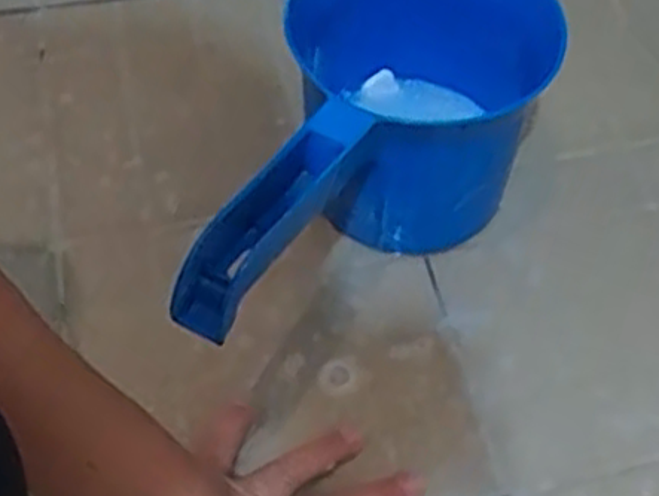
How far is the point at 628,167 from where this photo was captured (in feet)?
2.011

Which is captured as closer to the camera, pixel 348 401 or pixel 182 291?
pixel 182 291

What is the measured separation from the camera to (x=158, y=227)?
57.8 cm

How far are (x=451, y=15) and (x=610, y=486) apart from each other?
0.917 feet

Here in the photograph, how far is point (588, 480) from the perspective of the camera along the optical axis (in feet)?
1.592

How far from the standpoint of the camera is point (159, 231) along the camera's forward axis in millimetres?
576

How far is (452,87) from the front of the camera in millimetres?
595

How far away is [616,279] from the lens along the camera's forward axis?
564 millimetres

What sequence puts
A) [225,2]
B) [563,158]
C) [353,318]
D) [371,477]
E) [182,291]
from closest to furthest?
[182,291], [371,477], [353,318], [563,158], [225,2]

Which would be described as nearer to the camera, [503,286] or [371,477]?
[371,477]

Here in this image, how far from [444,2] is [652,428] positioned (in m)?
0.268

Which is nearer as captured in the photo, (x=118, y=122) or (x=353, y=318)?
(x=353, y=318)

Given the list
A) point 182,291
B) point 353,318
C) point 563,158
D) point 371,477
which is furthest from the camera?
point 563,158

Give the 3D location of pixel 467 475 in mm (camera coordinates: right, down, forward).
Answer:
(69, 113, 486)

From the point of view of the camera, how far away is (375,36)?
606 mm

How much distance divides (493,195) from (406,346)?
95mm

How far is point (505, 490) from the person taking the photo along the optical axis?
48.2cm

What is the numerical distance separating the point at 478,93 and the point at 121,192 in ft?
0.737

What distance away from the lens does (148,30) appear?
2.279ft

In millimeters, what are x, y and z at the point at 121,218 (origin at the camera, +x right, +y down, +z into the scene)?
(-123, -18, 591)

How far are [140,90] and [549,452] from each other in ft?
1.136

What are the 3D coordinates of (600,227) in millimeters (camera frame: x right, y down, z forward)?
(165, -12, 582)

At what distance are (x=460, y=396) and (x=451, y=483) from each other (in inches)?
1.97
